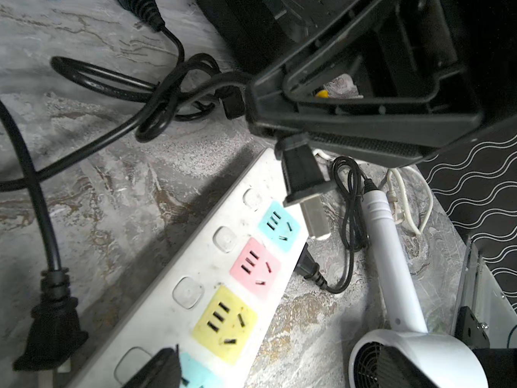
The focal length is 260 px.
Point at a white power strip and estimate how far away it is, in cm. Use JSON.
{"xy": [206, 308], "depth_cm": 15.6}
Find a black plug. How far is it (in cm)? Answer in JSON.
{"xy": [55, 339], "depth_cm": 11.4}
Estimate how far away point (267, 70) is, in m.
0.112
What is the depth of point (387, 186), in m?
0.412
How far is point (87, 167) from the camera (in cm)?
17.2
